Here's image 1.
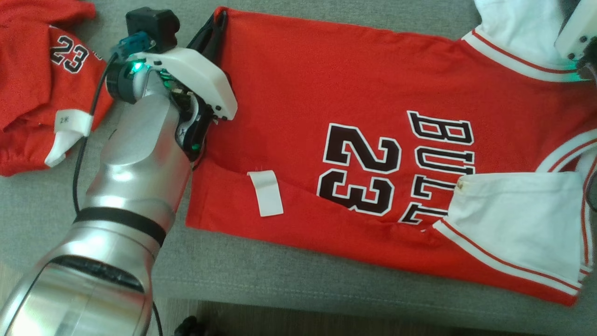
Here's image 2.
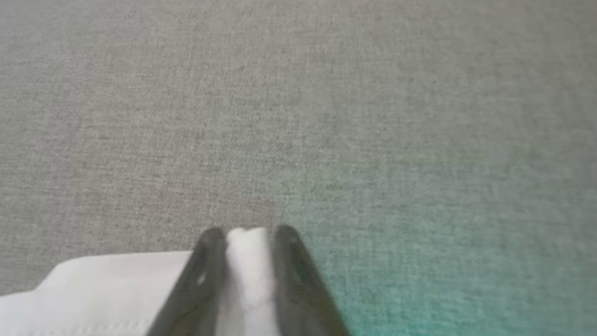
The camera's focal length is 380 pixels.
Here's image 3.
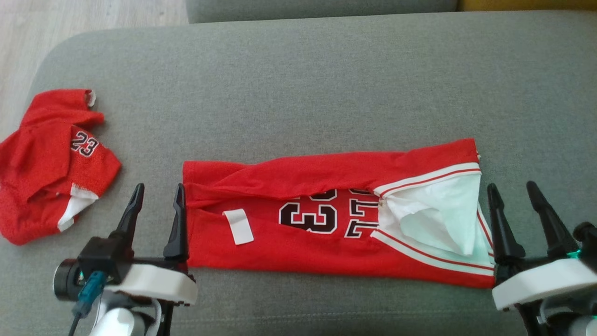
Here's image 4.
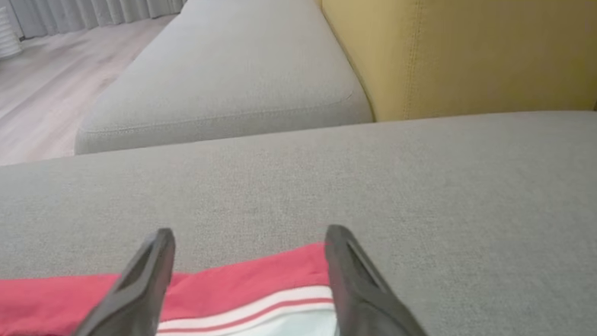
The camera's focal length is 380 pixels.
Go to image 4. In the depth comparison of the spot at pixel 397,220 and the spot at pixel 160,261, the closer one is the spot at pixel 160,261.
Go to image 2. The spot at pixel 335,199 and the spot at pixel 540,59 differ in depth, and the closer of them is the spot at pixel 335,199.
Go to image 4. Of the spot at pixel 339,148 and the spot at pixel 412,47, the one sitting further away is the spot at pixel 412,47.
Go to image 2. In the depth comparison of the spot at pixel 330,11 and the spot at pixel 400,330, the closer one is the spot at pixel 400,330.
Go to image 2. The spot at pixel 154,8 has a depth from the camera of 16.2 cm.
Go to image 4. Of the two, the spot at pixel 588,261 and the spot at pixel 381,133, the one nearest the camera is the spot at pixel 588,261.
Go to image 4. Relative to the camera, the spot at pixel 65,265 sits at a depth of 29.1 cm.
